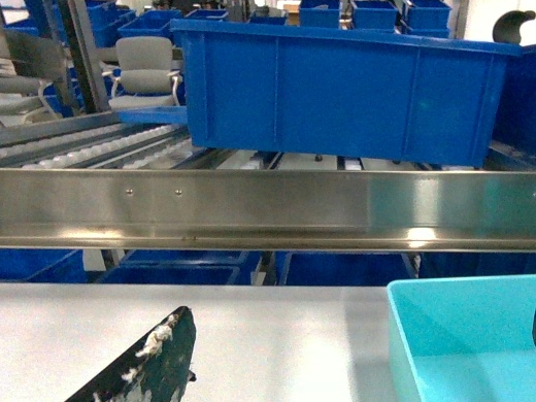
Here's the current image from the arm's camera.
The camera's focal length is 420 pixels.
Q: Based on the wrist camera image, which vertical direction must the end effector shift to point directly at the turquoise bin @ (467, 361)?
down

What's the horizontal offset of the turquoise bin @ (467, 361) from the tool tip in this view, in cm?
13.9 centimetres right

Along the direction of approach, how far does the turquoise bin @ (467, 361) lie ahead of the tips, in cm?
around 23.0 centimetres

